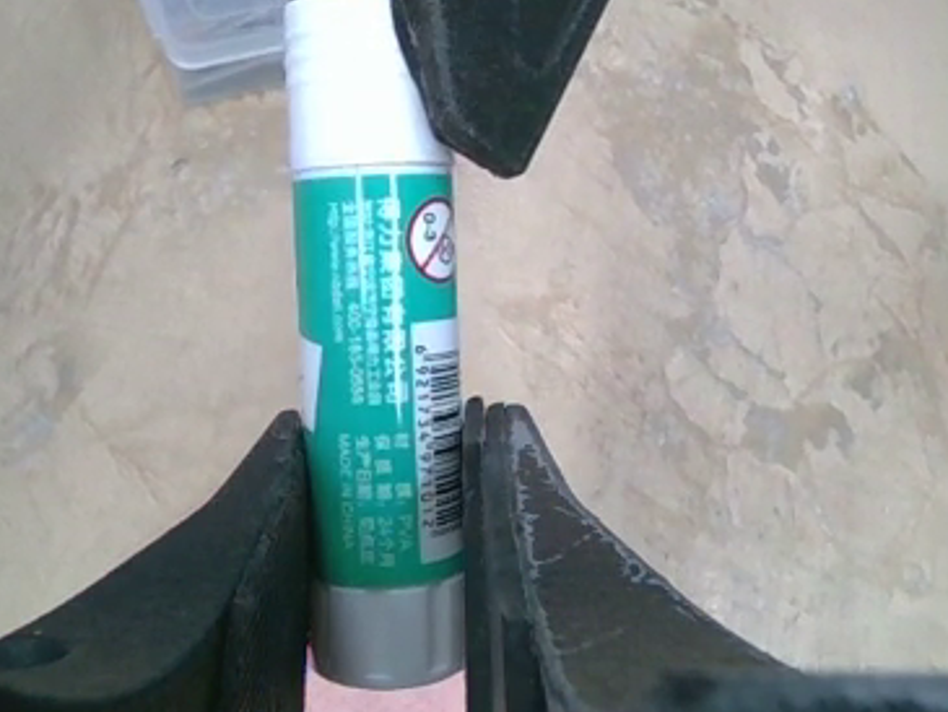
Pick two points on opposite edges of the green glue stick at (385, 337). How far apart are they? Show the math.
True size ≈ 1.8 cm
Opposite edges: (301, 341), (457, 334)
Size in pixels = √((457 − 301)² + (341 − 334)²) = 156 px
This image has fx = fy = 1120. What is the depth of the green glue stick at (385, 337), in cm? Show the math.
Depth = focal length × true size / size in pixels = 1120 × 1.8 / 156 = 12.9 cm
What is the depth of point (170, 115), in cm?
46.7
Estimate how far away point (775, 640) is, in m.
0.408
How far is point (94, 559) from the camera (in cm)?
37.2
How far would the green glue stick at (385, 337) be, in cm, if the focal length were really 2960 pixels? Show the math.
Depth = focal length × true size / size in pixels = 2960 × 1.8 / 156 = 34.2 cm
